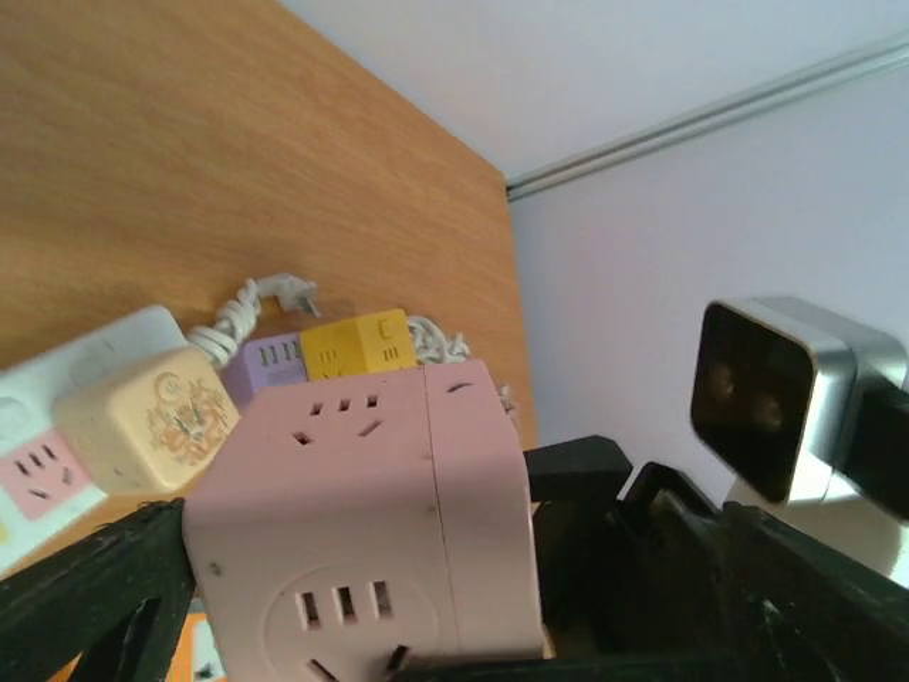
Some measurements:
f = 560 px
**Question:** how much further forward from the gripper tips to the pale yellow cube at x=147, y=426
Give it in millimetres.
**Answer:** 135 millimetres

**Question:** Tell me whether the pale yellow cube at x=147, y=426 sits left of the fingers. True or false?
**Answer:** true

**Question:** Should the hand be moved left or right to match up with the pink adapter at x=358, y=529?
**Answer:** left

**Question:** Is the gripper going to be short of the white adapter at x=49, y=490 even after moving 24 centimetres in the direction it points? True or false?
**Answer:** false

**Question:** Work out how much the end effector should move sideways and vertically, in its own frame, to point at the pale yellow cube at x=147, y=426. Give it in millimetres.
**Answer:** left by 141 millimetres and down by 75 millimetres

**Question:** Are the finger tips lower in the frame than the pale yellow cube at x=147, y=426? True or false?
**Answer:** true

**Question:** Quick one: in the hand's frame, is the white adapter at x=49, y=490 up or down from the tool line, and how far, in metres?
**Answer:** down by 0.110 metres

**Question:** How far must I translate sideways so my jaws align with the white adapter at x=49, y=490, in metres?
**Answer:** left by 0.195 metres

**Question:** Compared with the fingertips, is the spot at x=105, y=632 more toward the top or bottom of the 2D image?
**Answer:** bottom

